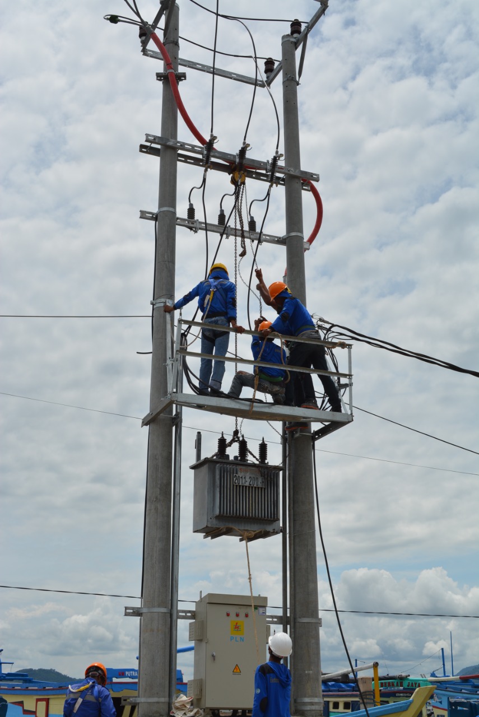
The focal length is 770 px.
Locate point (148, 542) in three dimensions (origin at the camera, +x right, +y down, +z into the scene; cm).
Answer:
(-125, 253, 1062)

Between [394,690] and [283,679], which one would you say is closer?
[283,679]

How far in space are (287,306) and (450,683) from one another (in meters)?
22.2

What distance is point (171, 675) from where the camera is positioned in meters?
10.1

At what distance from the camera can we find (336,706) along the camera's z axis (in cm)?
2553

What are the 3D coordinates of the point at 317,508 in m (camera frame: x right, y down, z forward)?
(1.20, 2.28, 11.77)

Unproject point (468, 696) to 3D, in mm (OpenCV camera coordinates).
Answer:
(6912, 10224, 23359)

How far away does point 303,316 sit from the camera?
11680 millimetres

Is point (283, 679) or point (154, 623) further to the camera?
point (154, 623)

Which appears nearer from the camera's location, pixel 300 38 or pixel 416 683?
pixel 300 38

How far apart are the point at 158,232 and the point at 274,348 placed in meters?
2.64

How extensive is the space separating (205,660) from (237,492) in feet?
7.30

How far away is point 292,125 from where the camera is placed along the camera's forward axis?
13609mm

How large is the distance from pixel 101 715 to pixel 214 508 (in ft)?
10.4

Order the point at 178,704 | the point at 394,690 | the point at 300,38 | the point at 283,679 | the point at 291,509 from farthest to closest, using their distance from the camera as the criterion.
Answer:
the point at 394,690 > the point at 300,38 > the point at 291,509 > the point at 178,704 > the point at 283,679

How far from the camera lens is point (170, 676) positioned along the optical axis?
1009 centimetres

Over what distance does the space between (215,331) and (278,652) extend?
15.6 ft

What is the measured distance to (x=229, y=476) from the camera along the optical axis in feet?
35.2

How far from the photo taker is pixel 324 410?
37.2ft

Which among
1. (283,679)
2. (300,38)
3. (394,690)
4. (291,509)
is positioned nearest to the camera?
(283,679)

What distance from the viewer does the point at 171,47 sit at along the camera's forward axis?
42.5 feet

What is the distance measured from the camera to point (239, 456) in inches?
439

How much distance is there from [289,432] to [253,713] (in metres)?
5.02
